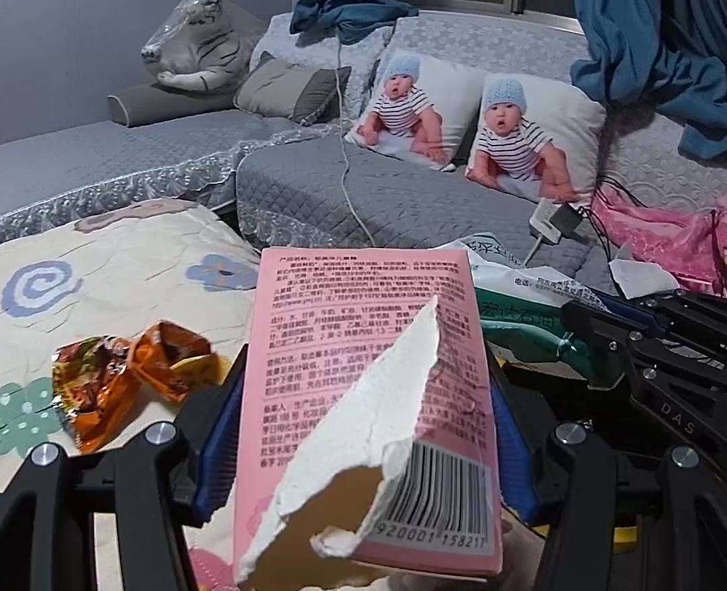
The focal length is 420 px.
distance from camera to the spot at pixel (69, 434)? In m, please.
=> approx. 0.252 m
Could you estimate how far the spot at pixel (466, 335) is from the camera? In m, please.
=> approx. 0.108 m
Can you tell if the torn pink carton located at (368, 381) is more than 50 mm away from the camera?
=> yes
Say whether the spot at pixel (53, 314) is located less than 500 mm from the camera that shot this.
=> yes
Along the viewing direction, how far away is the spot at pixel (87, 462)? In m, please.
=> approx. 0.070 m
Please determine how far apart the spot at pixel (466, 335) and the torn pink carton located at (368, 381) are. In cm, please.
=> approx. 3.1 cm
